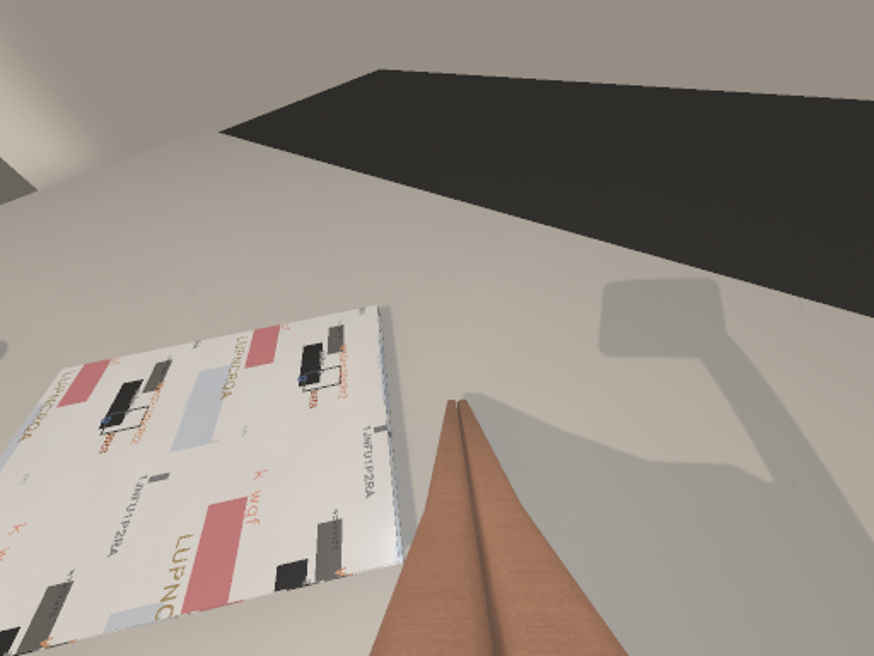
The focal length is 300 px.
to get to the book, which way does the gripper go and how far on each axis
11.1 centimeters to the left, 2.4 centimeters down and 1.7 centimeters back to reach the book.
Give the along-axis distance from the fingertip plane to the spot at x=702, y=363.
1.4 centimeters more.
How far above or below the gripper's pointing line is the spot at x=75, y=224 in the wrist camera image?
Just 9.7 centimeters up.
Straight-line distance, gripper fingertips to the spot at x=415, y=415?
That's about 2.2 centimeters.
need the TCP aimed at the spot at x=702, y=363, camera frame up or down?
Up from the camera's view.
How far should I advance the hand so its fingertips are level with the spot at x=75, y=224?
It's 20.8 centimeters.
